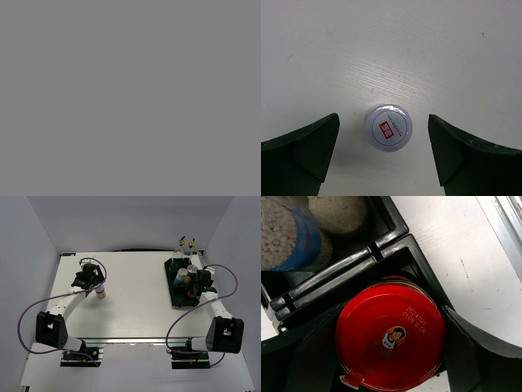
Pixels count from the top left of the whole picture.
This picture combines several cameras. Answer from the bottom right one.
depth of the blue-labelled shaker near (x=285, y=244) (inches) = 6.3
lens-to-pixel (x=375, y=381) distance (inches) = 4.4
greater camera distance (the red-lidded dark jar near (x=391, y=342), the silver-capped white shaker near (x=272, y=231)) = silver-capped white shaker
farther from camera (pixel (x=385, y=285) vs pixel (x=509, y=273)) = pixel (x=509, y=273)
